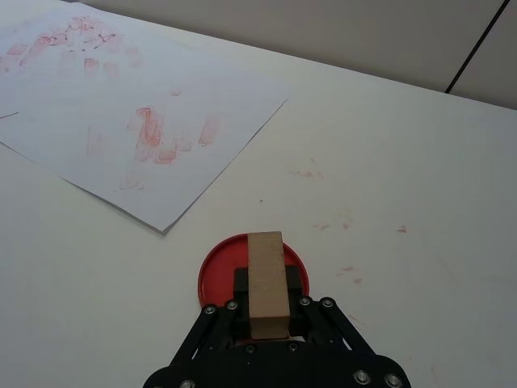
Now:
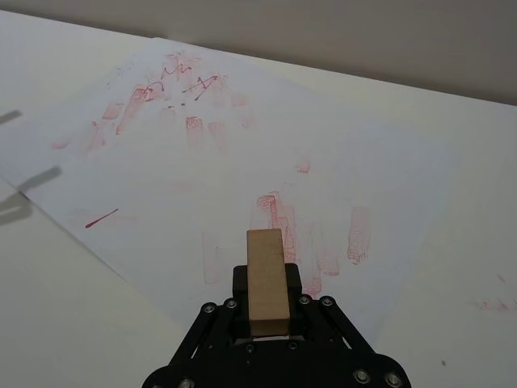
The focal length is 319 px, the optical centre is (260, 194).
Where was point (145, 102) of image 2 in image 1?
[49, 46]
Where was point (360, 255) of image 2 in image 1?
[208, 142]
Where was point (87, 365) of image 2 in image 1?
out of view
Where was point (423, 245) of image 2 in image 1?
[254, 137]
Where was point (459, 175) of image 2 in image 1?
[287, 100]
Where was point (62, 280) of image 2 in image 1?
out of view
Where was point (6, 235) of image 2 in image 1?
out of view
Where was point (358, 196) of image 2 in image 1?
[212, 109]
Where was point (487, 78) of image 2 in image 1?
[319, 49]
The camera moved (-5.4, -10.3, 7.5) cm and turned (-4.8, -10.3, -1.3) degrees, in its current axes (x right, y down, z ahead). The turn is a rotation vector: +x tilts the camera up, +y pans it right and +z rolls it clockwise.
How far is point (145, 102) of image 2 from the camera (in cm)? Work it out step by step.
Same point in image 1: (49, 46)
Lens distortion: small
Corrected for the turn = (49, 46) rotated by (4.8, 10.3, 1.3) degrees = (120, 24)
Shift in y = 24 - 102 = -78 px
Pixels from centre = 24 - 194 = -170 px
Depth = (focal length * move down - pixels from centre * move ahead) / shift = (319 * (-10.3) - (-170) * 7.5) / (-78) = (-3285.7 - (-1275)) / (-78) = -2010.7 / (-78) = 25.8 cm
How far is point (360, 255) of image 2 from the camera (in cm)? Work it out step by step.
Same point in image 1: (208, 142)
Lens distortion: small
Corrected for the turn = (208, 142) rotated by (4.8, 10.3, 1.3) degrees = (267, 114)
Shift in y = 114 - 255 = -141 px
Pixels from centre = 114 - 194 = -80 px
Depth = (focal length * move down - pixels from centre * move ahead) / shift = (319 * (-10.3) - (-80) * 7.5) / (-141) = (-3285.7 - (-600)) / (-141) = -2685.7 / (-141) = 19.0 cm
